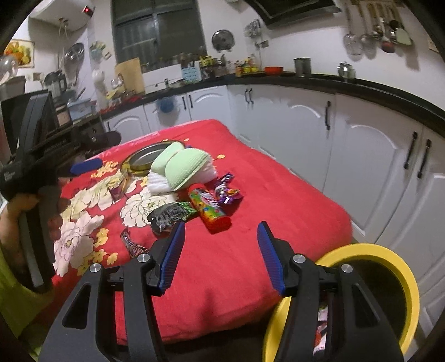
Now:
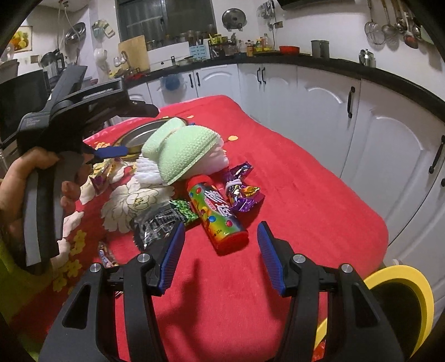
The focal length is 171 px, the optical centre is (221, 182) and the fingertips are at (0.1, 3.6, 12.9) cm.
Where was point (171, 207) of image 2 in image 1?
[177, 205]
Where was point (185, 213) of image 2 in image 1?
[187, 209]
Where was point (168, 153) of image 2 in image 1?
[173, 169]
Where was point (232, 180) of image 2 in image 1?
[219, 185]
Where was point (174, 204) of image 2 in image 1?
[179, 203]
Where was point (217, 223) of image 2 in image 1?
[209, 211]
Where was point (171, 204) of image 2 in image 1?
[177, 203]
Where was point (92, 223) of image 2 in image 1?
[113, 222]
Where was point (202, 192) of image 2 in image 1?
[199, 194]
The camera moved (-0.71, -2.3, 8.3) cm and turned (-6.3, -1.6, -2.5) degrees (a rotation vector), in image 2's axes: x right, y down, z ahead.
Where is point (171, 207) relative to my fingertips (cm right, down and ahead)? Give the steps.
Same point in image 1: (177, 205)
Lens distortion: small
Without the rotation = (177, 205) rotated by (6.3, 1.6, 2.5) degrees = (182, 184)
Shift in y = 184 - 207 = -23 px
Pixels from centre = 184 - 182 = 2 px
Depth = (focal length · move down - pixels from centre · move ahead) / shift = (171 · (-2.3) - 2 · 8.3) / (-23) = (-393.3 - 16.6) / (-23) = -409.9 / (-23) = 17.8 cm
Right of the camera ≈ -5.4 cm
Down from the camera ≈ 2.7 cm
From the fingertips = (right, down, depth) - fingertips = (-5.4, 2.7, 17.8) - (0.1, 3.6, 12.9) = (-5.5, -0.9, 4.9) cm
Is that point where the fingertips would close? no
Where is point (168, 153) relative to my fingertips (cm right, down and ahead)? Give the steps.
Same point in image 1: (173, 169)
Lens distortion: too large to triangulate
Depth by eye ≈ 19.7 cm
Right of the camera ≈ -6.4 cm
Down from the camera ≈ -3.6 cm
From the fingertips = (right, down, depth) - fingertips = (-6.4, -3.6, 19.7) - (0.1, 3.6, 12.9) = (-6.5, -7.2, 6.8) cm
Is that point where the fingertips would close? no
